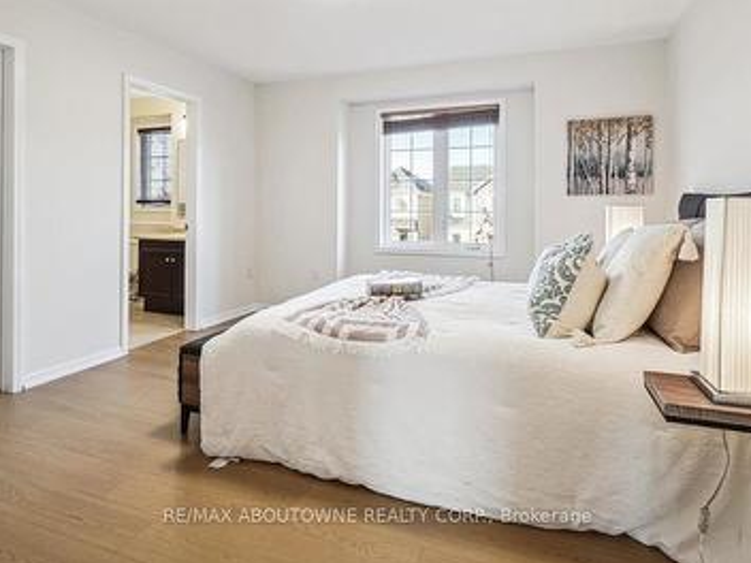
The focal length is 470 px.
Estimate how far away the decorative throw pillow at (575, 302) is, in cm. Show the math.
Edge pixels: (592, 254), (548, 337)
True span ≈ 37.5 cm
Span in pixels = √((592 − 548)² + (337 − 254)²) = 94 px
Distance from the camera = focal length × true span / span in pixels = 470 × 37.5 / 94 = 187.5 cm
